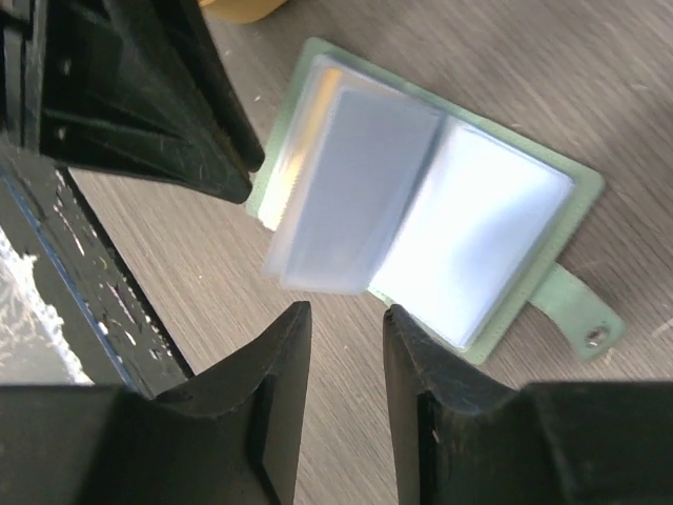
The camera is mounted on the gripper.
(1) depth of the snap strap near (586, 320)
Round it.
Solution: 20 centimetres
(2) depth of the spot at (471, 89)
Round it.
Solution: 21 centimetres
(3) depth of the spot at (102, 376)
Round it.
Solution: 38 centimetres
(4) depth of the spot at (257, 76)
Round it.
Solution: 26 centimetres
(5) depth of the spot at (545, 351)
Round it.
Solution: 21 centimetres
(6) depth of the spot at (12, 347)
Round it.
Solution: 45 centimetres
